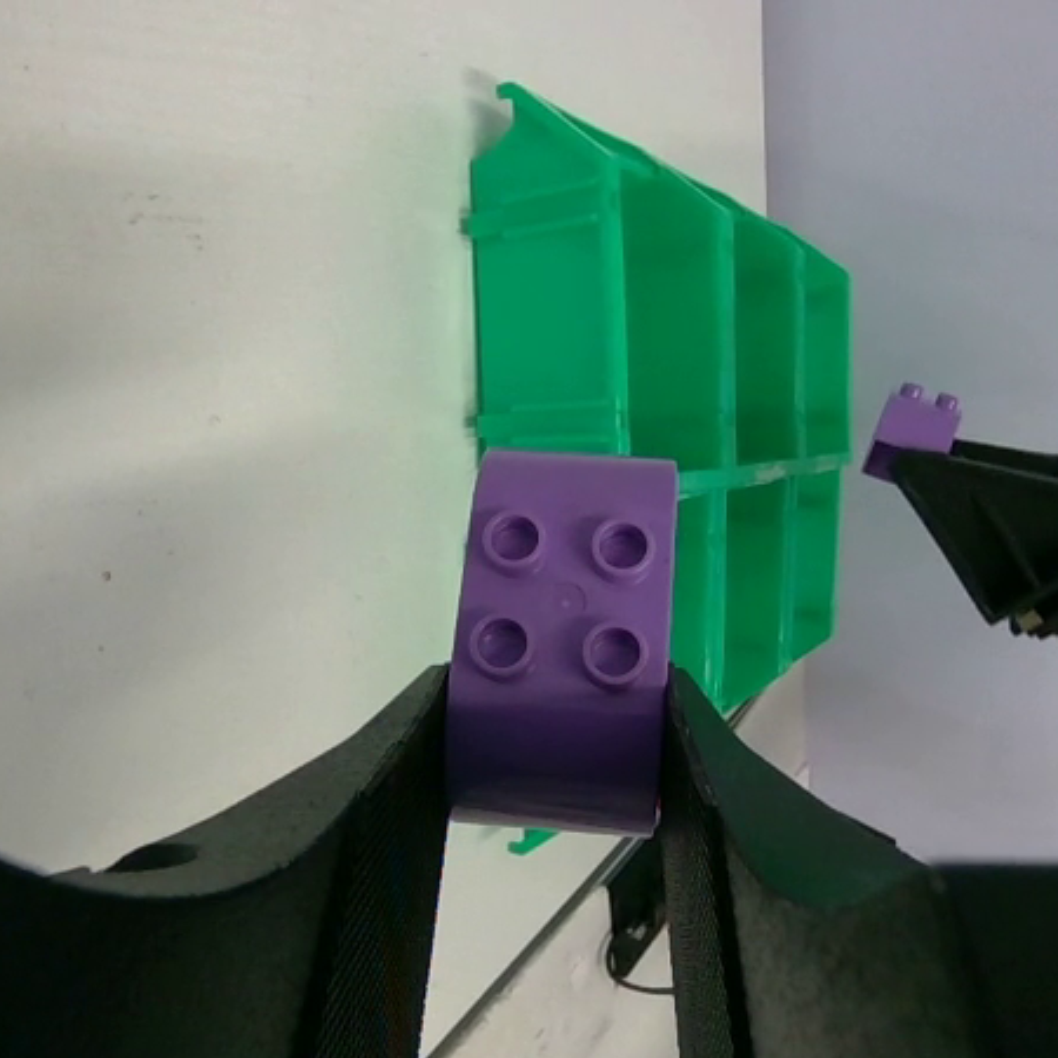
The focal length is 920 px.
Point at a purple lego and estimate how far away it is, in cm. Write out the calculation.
Position in the image: (565, 598)
Edges: (548, 826), (574, 457)
Span in pixels = √((574 - 548)² + (826 - 457)²) = 370 px
Actual span ≈ 5.5 cm
Distance = focal length × actual span / span in pixels = 920 × 5.5 / 370 = 13.7 cm
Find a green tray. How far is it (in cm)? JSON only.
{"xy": [654, 318], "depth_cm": 48.3}
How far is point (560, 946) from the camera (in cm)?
53.6
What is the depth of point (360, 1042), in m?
0.09
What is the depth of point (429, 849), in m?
0.12
